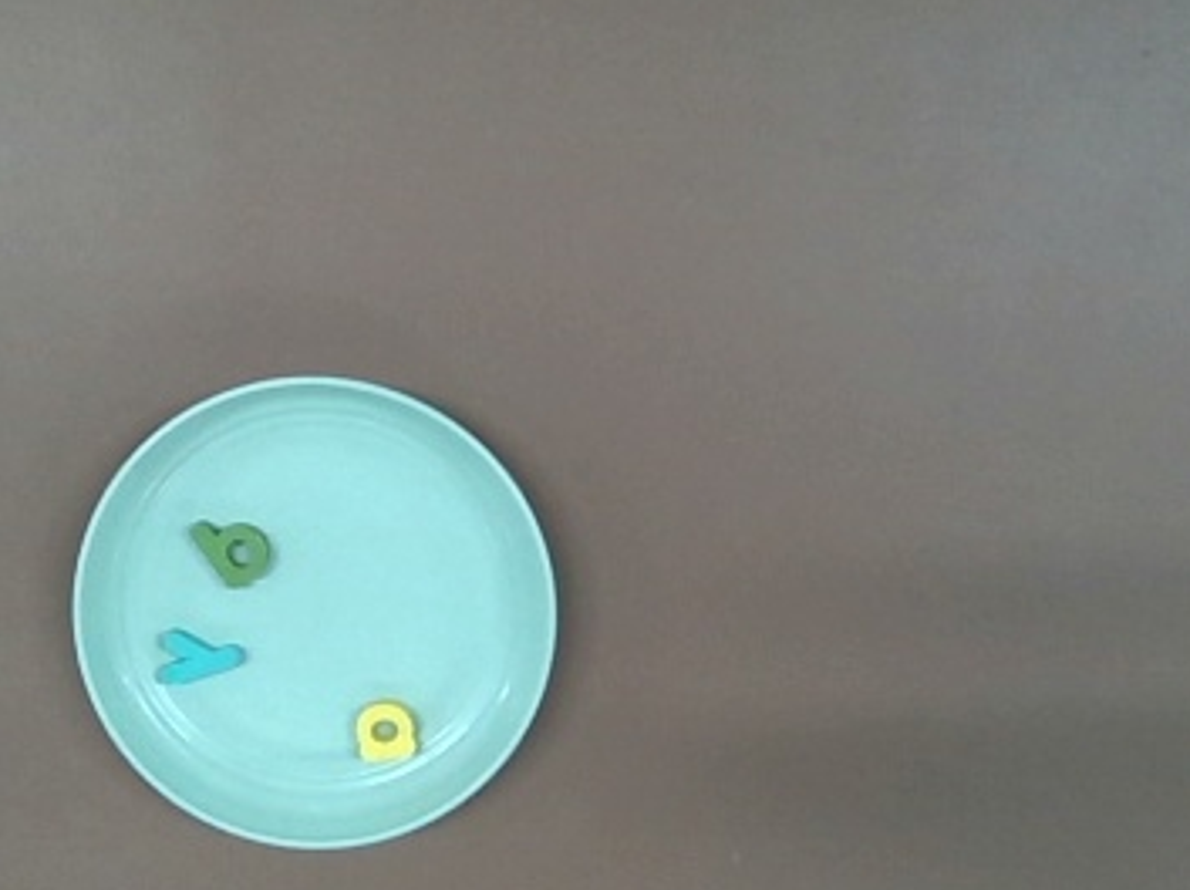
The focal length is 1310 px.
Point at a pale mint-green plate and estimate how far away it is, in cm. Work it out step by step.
Position in the image: (409, 588)
Opposite edges: (72, 613), (554, 613)
Apparent span = 554 - 72 = 482 px
Physical span ~ 19.8 cm
Distance from the camera = focal length * physical span / apparent span = 1310 * 19.8 / 482 = 53.8 cm
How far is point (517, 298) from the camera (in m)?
0.54
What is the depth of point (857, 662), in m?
0.56
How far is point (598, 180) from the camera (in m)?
0.53
